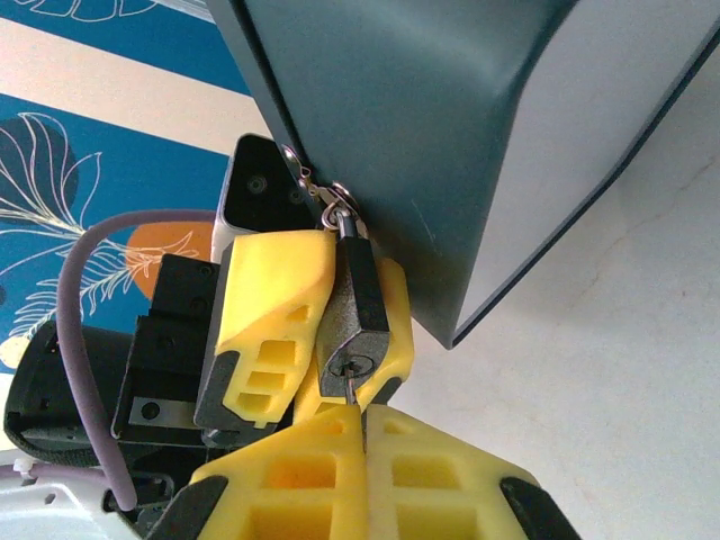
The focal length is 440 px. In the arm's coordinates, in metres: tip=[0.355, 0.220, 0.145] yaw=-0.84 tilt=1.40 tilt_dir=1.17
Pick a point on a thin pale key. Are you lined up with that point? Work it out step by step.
Thin pale key: pixel (351, 388)
Spot straight below the gripper: right of the image
Offset right in the image: about -0.011 m
Offset up in the image: about 0.013 m
Image right, in the arm's axes = (cos(yaw), sin(yaw)) = (cos(-0.84), sin(-0.84)) = (0.667, -0.745)
Image up, in the arm's axes = (-sin(yaw), cos(yaw)) = (0.745, 0.667)
Move = offset right * image right + offset up * image up = -0.011 * (0.667, -0.745) + 0.013 * (0.745, 0.667) = (0.002, 0.017) m
Target = tip + move = (0.355, 0.220) + (0.002, 0.017) = (0.357, 0.237) m
Distance to move = sqrt(0.002^2 + 0.017^2) = 0.017 m
Lined up (within 0.02 m)? 0.017 < 0.02, so yes
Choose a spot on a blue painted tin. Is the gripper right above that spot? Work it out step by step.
Blue painted tin: pixel (450, 135)
Spot straight below the gripper: right of the image
Offset right in the image: about 0.051 m (as if seen from straight overhead; perspective puts the point's pixel left of the landing spot)
Offset up in the image: about 0.033 m
Image right, in the arm's axes = (cos(yaw), sin(yaw)) = (cos(-0.84), sin(-0.84)) = (0.667, -0.745)
Image up, in the arm's axes = (-sin(yaw), cos(yaw)) = (0.745, 0.667)
Move = offset right * image right + offset up * image up = 0.051 * (0.667, -0.745) + 0.033 * (0.745, 0.667) = (0.059, -0.016) m
Target = tip + move = (0.355, 0.220) + (0.059, -0.016) = (0.414, 0.204) m
Distance to move = sqrt(0.059^2 + (-0.016)^2) = 0.061 m
Lined up (within 0.02 m)? 0.061 >= 0.02, so no
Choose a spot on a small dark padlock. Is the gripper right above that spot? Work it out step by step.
Small dark padlock: pixel (358, 321)
Spot straight below the gripper: right of the image
Offset right in the image: about 0.011 m (as if seen from straight overhead; perspective puts the point's pixel left of the landing spot)
Offset up in the image: about 0.018 m
Image right, in the arm's axes = (cos(yaw), sin(yaw)) = (cos(-0.84), sin(-0.84)) = (0.667, -0.745)
Image up, in the arm's axes = (-sin(yaw), cos(yaw)) = (0.745, 0.667)
Move = offset right * image right + offset up * image up = 0.011 * (0.667, -0.745) + 0.018 * (0.745, 0.667) = (0.021, 0.004) m
Target = tip + move = (0.355, 0.220) + (0.021, 0.004) = (0.376, 0.224) m
Distance to move = sqrt(0.021^2 + 0.004^2) = 0.021 m
Lined up (within 0.02 m)? 0.021 >= 0.02, so no
